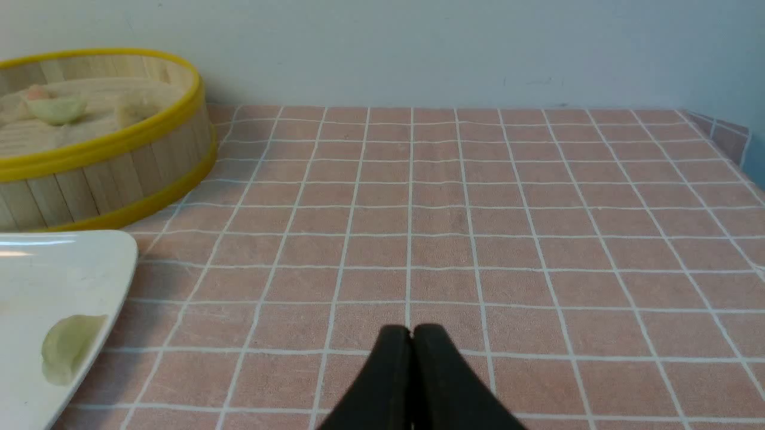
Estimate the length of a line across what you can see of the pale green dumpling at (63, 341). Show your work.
True size ≈ 2.3 cm
Edges: (48, 333), (86, 353)
Size in pixels = sqrt((86 - 48)^2 + (353 - 333)^2) = 43 px
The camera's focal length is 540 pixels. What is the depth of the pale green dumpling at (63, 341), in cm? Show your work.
Depth = focal length * true size / size in pixels = 540 * 2.3 / 43 = 28.9 cm
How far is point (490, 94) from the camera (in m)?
0.605
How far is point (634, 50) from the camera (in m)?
0.570
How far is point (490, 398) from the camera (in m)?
0.085
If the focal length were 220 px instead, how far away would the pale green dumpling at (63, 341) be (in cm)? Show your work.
Depth = focal length * true size / size in pixels = 220 * 2.3 / 43 = 11.8 cm
